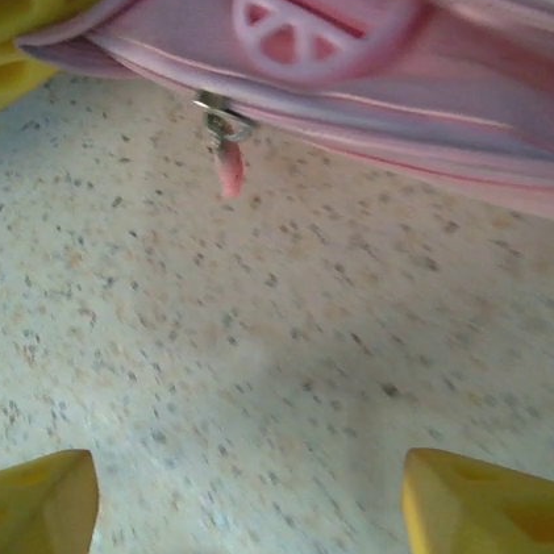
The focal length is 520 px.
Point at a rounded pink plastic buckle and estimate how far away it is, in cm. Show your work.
Location: (313, 24)
Edges: (234, 25), (415, 25)
Size in pixels = 415 - 234 = 181 px
Real size ~ 3.3 cm
Distance = focal length * real size / size in pixels = 520 * 3.3 / 181 = 9.5 cm
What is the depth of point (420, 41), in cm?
9.3
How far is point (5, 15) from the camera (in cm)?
8.7
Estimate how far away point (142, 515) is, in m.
0.157
